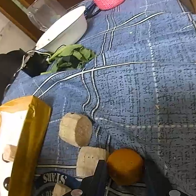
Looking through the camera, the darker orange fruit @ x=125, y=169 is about 105 mm away.
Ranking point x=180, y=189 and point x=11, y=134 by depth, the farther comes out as point x=11, y=134.
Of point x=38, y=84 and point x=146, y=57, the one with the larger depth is point x=38, y=84.
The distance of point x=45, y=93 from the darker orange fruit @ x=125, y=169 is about 228 mm.
